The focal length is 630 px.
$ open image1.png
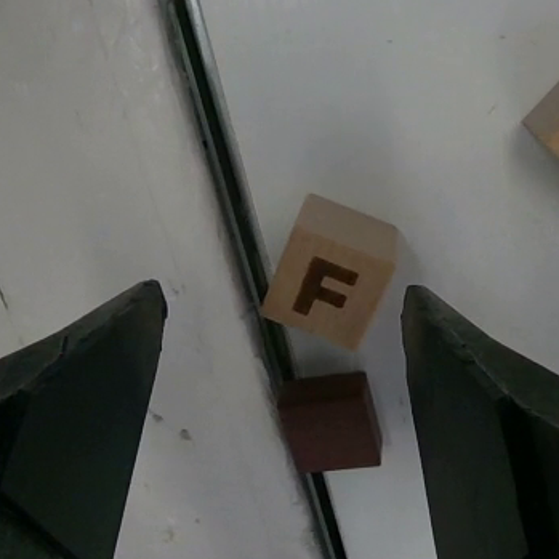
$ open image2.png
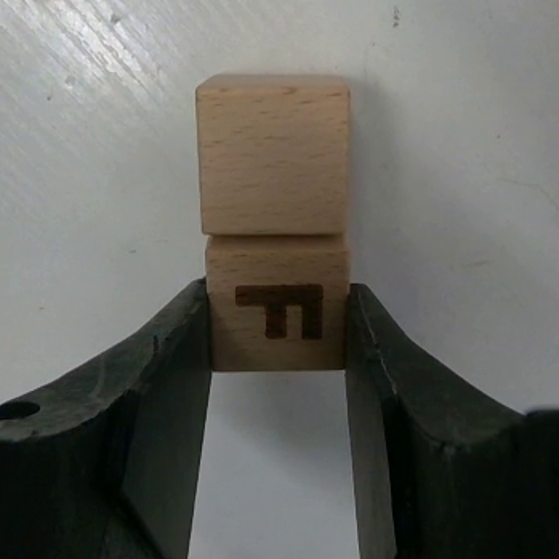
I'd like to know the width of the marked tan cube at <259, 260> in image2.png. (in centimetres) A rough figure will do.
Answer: 3 centimetres
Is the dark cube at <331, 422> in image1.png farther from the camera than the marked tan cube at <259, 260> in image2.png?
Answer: yep
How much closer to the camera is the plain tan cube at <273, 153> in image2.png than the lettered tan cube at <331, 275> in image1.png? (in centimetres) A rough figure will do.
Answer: 5 centimetres
